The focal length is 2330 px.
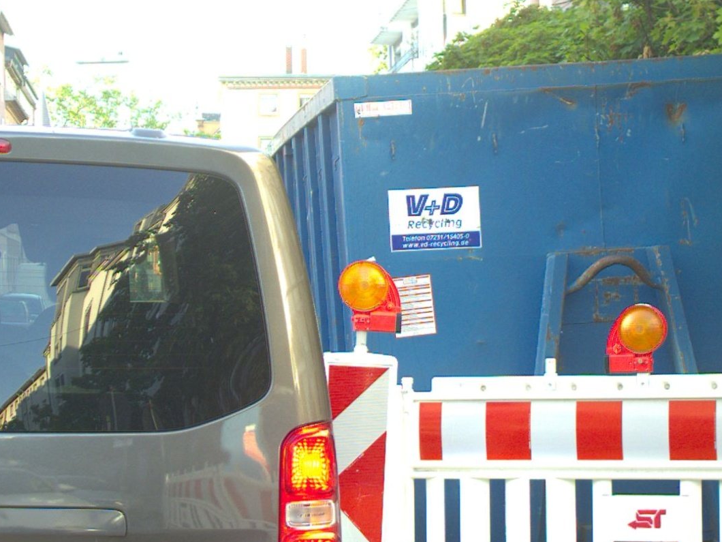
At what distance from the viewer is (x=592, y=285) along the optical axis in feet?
37.3

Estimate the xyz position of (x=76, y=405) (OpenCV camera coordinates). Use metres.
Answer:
(-0.62, 0.29, 5.07)

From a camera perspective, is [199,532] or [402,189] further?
[402,189]

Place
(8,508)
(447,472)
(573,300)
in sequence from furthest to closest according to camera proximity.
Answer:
(573,300) → (447,472) → (8,508)

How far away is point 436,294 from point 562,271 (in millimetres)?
626

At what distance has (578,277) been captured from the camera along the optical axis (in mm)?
11237

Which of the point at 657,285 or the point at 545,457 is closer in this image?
the point at 545,457

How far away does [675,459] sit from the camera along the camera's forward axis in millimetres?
9810

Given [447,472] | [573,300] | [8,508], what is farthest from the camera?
[573,300]

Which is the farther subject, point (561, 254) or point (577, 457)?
point (561, 254)

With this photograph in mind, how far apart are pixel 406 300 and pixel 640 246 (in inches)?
46.5

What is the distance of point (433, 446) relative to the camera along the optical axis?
1003 cm

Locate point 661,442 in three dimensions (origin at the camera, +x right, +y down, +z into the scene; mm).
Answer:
(1262, 714, 9833)

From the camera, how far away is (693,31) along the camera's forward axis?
16237 mm

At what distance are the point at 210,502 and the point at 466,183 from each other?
21.3ft

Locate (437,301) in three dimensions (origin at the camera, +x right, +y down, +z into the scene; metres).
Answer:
(0.37, 0.15, 11.36)

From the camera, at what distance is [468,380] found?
37.3 feet

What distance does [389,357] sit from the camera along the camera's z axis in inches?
450

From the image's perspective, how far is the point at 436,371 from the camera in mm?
11332

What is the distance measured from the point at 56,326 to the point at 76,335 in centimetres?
5

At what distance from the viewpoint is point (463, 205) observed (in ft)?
37.3

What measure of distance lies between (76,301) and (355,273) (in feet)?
23.7

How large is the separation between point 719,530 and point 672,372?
815 millimetres
